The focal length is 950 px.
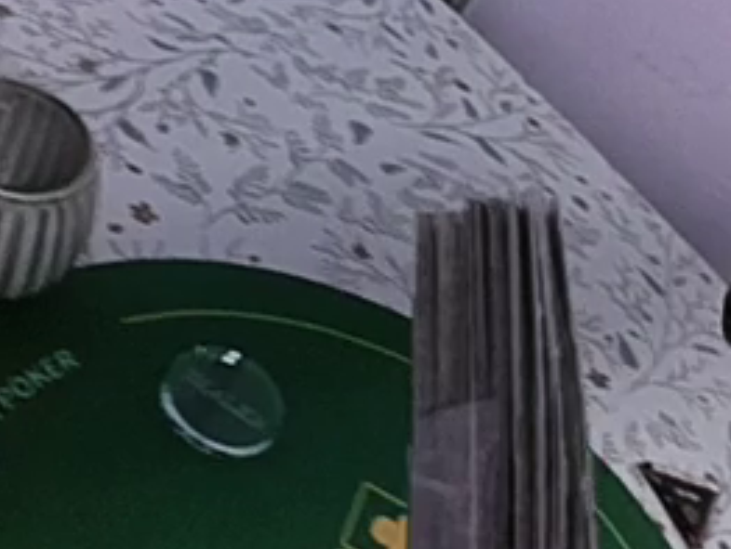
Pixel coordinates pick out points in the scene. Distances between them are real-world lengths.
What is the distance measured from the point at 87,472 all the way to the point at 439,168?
1.297ft

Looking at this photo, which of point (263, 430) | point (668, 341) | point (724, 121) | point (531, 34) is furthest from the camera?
point (531, 34)

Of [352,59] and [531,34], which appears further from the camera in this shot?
[531,34]

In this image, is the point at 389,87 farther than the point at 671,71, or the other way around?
the point at 671,71

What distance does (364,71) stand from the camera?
2.495ft

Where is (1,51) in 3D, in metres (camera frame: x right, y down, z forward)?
(-0.231, -0.137, 0.560)

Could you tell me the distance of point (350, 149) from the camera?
0.671 meters

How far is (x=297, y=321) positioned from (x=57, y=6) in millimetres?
292

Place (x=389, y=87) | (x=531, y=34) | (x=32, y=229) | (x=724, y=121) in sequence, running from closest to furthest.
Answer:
(x=32, y=229)
(x=389, y=87)
(x=724, y=121)
(x=531, y=34)

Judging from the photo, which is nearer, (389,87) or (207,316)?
(207,316)

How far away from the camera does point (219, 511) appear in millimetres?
414

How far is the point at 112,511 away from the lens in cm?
38.8

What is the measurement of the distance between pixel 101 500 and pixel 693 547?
357mm

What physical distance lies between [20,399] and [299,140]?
0.306m

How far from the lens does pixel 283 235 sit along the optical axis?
0.572 meters

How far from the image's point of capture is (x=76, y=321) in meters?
0.448

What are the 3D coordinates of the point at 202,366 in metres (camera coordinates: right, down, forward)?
(-0.080, 0.045, 0.460)

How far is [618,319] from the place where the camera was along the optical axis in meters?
0.683

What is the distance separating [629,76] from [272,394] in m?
0.584

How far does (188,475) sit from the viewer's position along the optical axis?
0.420 m

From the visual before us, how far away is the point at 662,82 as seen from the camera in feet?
2.862

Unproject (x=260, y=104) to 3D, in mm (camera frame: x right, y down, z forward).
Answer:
(-74, -118, 657)

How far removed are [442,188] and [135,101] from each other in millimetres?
233
